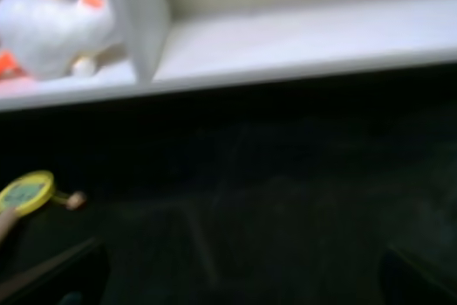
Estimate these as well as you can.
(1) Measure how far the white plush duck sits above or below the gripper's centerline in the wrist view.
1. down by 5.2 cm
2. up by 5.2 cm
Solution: 2
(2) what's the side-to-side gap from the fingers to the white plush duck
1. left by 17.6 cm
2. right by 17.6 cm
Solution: 1
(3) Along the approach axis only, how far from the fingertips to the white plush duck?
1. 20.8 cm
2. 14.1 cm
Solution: 1
